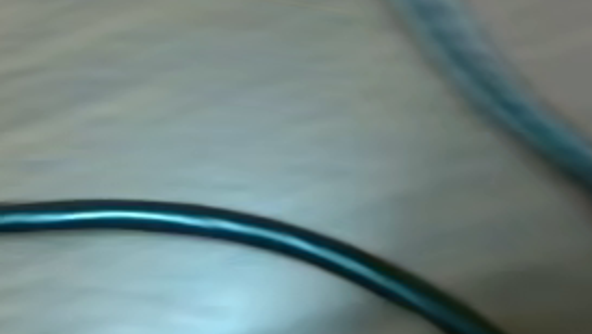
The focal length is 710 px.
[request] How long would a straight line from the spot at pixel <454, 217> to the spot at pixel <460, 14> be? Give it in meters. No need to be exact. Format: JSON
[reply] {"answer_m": 0.03}
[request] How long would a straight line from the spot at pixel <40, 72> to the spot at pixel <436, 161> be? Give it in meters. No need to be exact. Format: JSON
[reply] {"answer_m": 0.07}
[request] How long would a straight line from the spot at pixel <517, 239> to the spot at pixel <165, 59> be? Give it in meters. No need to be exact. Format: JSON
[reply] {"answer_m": 0.06}
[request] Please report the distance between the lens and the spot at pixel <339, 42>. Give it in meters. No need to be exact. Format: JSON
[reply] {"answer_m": 0.12}
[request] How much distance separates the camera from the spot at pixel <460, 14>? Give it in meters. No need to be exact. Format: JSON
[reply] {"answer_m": 0.12}
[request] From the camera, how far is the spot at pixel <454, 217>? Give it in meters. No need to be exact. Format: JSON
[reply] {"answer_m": 0.11}
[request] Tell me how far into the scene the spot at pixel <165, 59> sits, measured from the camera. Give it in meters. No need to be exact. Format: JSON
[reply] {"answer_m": 0.12}
